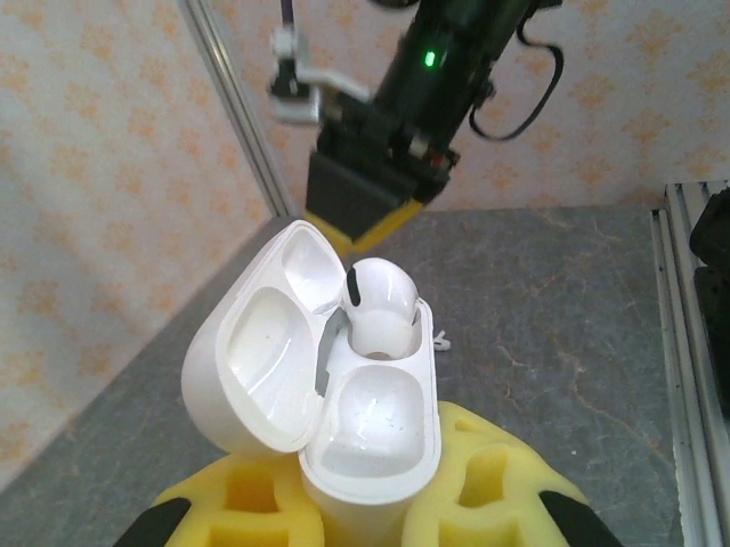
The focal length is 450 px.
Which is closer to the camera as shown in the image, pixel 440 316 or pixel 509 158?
pixel 440 316

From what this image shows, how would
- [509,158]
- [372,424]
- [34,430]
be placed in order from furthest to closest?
[509,158] > [34,430] > [372,424]

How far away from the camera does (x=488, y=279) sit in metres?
0.617

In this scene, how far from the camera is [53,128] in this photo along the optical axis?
0.608 metres

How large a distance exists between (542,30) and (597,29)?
0.226 ft

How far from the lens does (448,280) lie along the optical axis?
0.639 meters

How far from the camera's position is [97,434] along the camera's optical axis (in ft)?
1.909

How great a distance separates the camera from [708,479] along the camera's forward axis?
351mm

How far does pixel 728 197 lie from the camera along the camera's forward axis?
14.87 inches

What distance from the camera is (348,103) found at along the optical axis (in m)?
0.247

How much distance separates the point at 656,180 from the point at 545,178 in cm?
15.8

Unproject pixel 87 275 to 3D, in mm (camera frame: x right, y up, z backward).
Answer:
(-398, -1, -651)

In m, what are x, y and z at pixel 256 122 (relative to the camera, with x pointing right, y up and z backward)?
(-0.208, 0.306, -0.900)

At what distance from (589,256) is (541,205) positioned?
0.207 m

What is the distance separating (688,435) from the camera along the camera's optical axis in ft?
1.248

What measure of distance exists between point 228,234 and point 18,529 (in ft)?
1.819

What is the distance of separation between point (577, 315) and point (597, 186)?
0.304 meters

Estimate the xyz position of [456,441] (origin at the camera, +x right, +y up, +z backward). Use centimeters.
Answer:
(1.6, -2.7, -7.2)

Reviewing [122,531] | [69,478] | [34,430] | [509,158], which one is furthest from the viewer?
[509,158]

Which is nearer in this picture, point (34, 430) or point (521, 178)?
point (34, 430)

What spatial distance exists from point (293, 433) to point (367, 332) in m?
0.027

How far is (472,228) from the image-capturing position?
2.396ft

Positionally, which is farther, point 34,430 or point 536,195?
point 536,195
